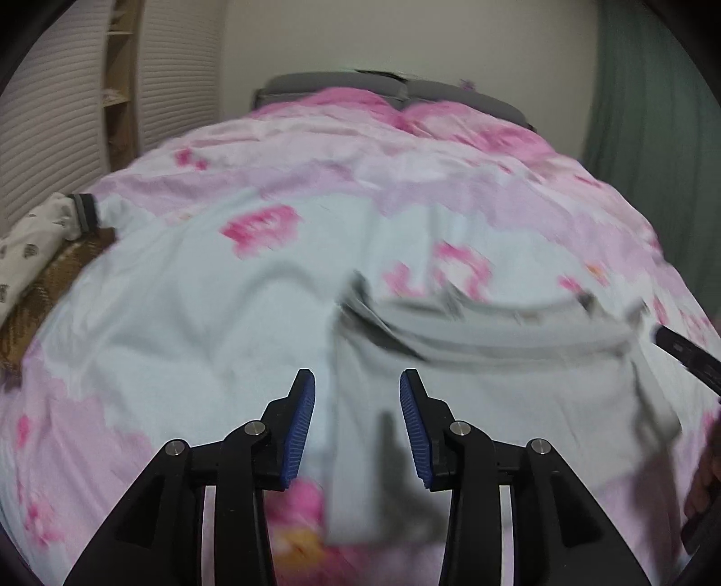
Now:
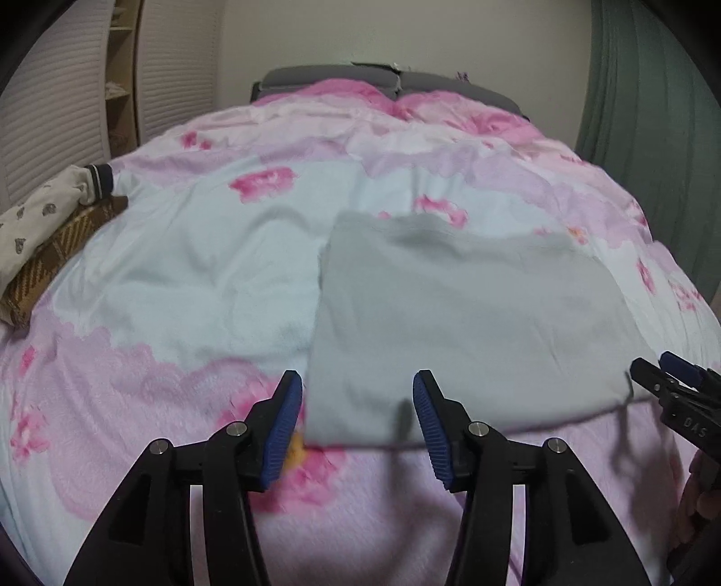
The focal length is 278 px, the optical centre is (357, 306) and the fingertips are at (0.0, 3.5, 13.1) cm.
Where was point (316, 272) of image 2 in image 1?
[326, 350]
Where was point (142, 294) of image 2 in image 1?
[132, 365]
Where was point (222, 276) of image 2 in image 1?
[218, 352]
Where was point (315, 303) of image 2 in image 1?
[327, 392]
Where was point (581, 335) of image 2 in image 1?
[599, 407]
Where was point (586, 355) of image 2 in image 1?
[604, 427]
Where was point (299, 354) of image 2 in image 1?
[312, 456]
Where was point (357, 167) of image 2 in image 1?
[368, 203]
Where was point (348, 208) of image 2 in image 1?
[360, 261]
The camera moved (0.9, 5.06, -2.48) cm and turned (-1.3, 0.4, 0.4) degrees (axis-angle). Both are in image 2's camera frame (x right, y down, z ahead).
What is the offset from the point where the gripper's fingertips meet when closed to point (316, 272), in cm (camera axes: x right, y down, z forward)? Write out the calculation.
Same point in image 1: (326, 350)
Lens distortion: small
Corrected for the turn = (326, 350) rotated by (1.3, -0.4, -0.4) degrees = (324, 344)
Disparity in y = 344 - 272 = 72 px
Pixels from centre = 344 - 306 = 38 px
Depth = (focal length × move down - pixels from centre × move ahead) / disparity = (278 × 5.06 - 38 × (-2.48)) / 72 = (1406.68 - (-94.24)) / 72 = 1500.92 / 72 = 20.8 cm
Right of the camera = (x - centre x) × depth / focal length = (316 - 357) × 20.8 / 278 = -3.1 cm
Down from the camera = (y - centre y) × depth / focal length = (272 - 306) × 20.8 / 278 = -2.5 cm
Offset = (right, down, depth) - fingertips = (-3.1, -2.5, 20.8) - (0.0, 3.5, 13.1) = (-3.1, -6.0, 7.7) cm
Is that point where the fingertips would close? no
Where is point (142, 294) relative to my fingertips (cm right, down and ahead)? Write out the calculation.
Same point in image 1: (132, 365)
Lens distortion: too large to triangulate
Depth ≈ 17.6 cm
Right of the camera ≈ -17.5 cm
Down from the camera ≈ -1.0 cm
Offset = (right, down, depth) - fingertips = (-17.5, -1.0, 17.6) - (0.0, 3.5, 13.1) = (-17.5, -4.5, 4.5) cm
Is that point where the fingertips would close? no
